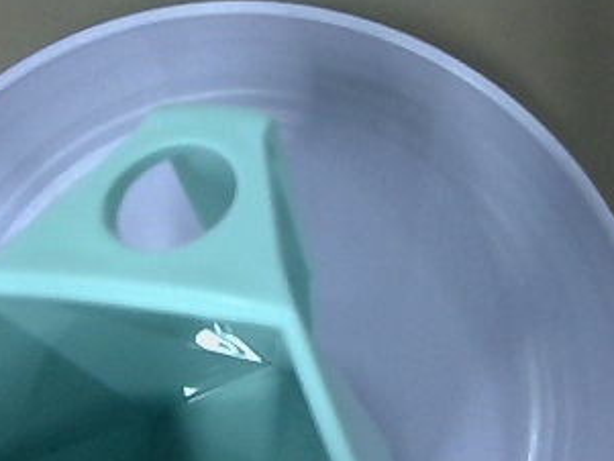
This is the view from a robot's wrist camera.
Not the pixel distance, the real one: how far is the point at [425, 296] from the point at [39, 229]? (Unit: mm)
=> ~101 mm
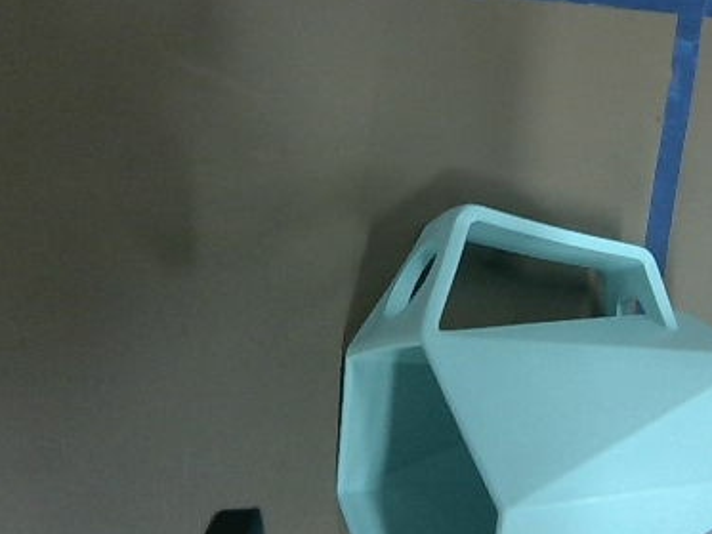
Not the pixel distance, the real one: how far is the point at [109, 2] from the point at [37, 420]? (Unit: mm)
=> ~98 mm
